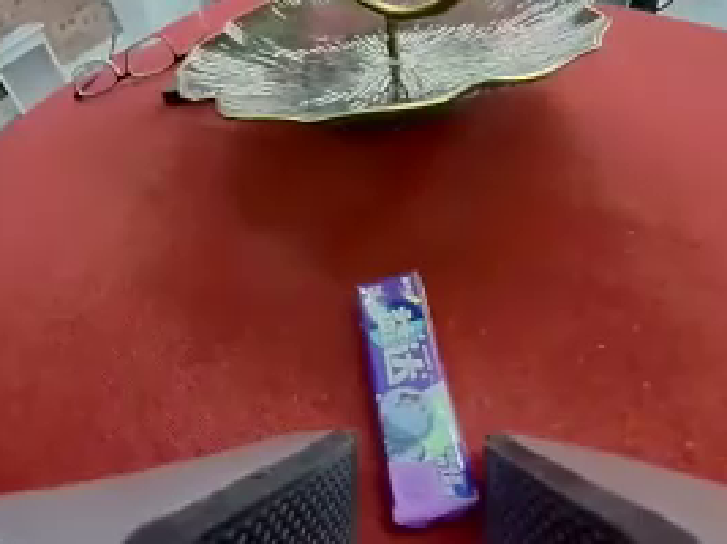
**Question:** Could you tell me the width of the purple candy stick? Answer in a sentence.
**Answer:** The purple candy stick has a width of 2.1 cm.

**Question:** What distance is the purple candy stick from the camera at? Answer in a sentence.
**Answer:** The distance between the camera and the purple candy stick comes out to 10.9 cm.

